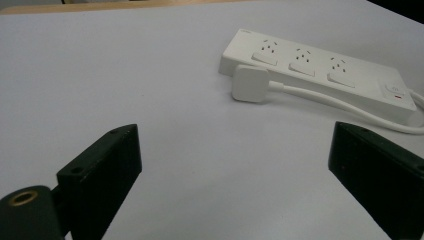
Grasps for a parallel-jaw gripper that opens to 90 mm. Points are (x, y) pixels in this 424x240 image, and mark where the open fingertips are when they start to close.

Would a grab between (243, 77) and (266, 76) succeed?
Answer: No

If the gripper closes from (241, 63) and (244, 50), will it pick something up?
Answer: No

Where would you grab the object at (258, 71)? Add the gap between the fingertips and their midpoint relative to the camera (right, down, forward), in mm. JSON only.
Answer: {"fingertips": [[248, 87], [250, 64]], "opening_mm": 43, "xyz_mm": [39, -47, 226]}

